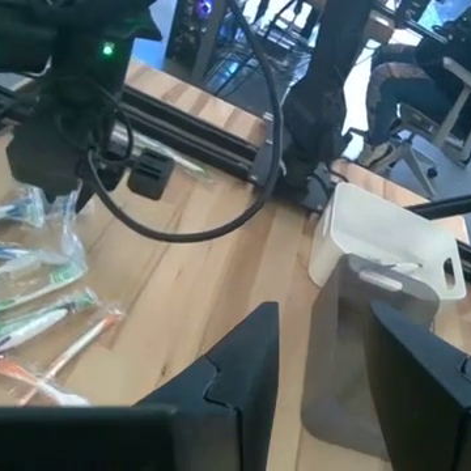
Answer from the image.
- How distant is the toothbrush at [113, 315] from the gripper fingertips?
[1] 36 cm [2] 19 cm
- [1] 36 cm
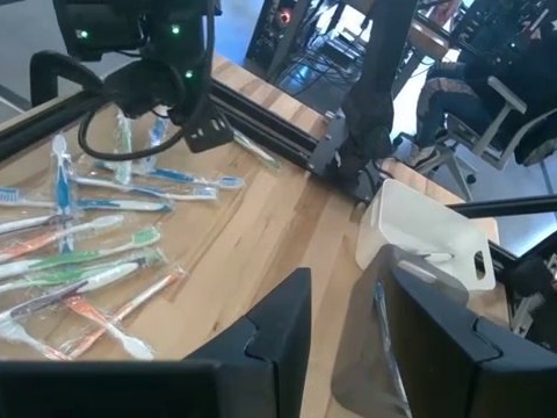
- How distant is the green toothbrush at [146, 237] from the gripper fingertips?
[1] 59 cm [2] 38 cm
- [2] 38 cm
